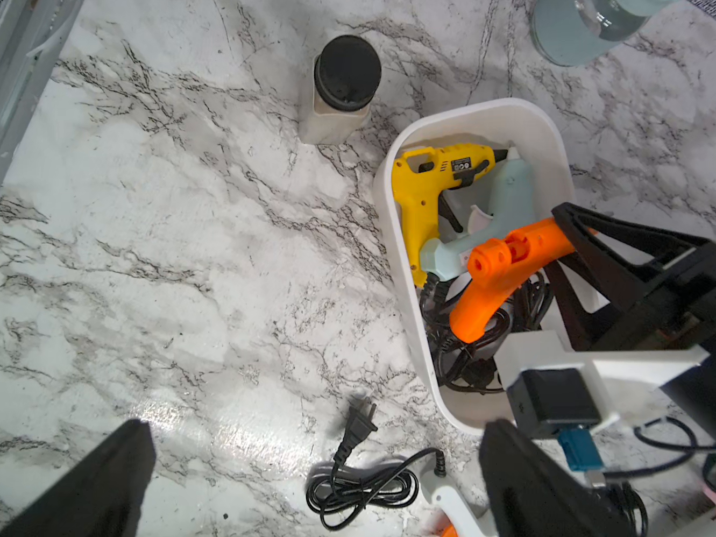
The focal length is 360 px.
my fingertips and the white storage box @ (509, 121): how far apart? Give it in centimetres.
30.3 centimetres.
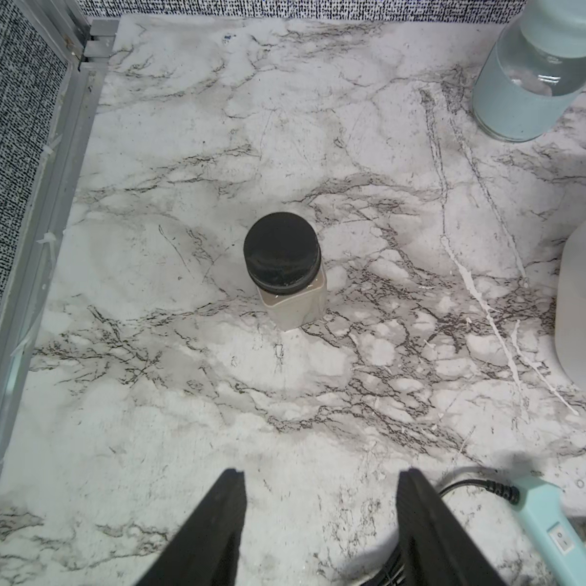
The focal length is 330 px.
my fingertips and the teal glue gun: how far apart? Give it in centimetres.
23.8 centimetres.
